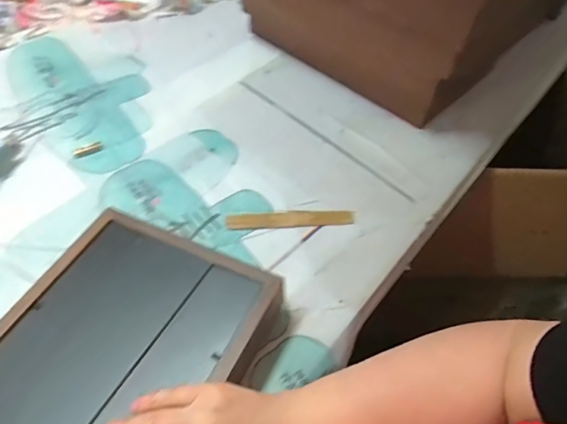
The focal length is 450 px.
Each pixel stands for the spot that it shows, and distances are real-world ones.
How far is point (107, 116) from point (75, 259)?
27.4 cm

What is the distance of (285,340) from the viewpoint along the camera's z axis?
1.400 ft

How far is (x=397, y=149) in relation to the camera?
1.874ft

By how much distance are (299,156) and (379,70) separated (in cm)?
17.4

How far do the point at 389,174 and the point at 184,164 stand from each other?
26.0 cm

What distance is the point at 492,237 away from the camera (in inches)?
28.38

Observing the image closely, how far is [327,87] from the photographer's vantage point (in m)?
0.67

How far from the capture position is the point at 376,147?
57.6 centimetres

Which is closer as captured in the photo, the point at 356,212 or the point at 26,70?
the point at 356,212

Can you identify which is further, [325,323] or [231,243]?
[231,243]

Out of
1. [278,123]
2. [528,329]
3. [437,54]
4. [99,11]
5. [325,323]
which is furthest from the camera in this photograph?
[99,11]

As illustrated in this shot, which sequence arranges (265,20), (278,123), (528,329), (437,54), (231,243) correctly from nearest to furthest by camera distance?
1. (528,329)
2. (231,243)
3. (437,54)
4. (278,123)
5. (265,20)

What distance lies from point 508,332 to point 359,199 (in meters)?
0.23

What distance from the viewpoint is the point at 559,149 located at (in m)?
1.19

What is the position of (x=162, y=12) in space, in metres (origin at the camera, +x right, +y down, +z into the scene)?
(-0.217, -0.360, 0.817)

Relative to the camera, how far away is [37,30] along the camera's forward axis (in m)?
0.76

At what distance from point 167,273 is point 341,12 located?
1.358 feet

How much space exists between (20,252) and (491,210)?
0.64 m

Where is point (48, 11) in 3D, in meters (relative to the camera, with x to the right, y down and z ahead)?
(-0.421, -0.360, 0.816)

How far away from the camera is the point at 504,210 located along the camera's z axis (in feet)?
2.24

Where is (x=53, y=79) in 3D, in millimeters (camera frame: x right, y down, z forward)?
(-337, -195, 666)

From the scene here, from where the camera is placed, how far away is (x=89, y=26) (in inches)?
30.06

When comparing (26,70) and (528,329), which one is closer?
(528,329)
